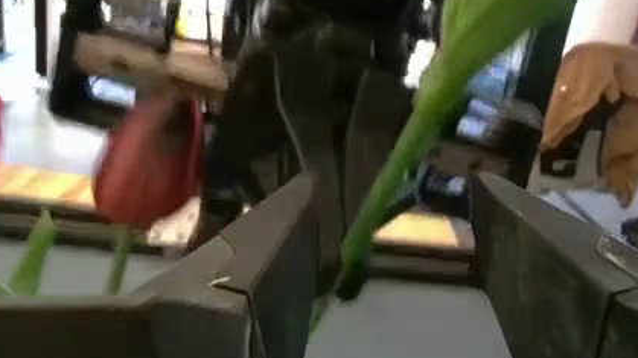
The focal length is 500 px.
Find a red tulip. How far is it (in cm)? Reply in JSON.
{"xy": [148, 174], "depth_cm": 15.5}
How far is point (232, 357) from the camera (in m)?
0.052
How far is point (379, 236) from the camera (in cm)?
72.5
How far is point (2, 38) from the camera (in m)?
4.071
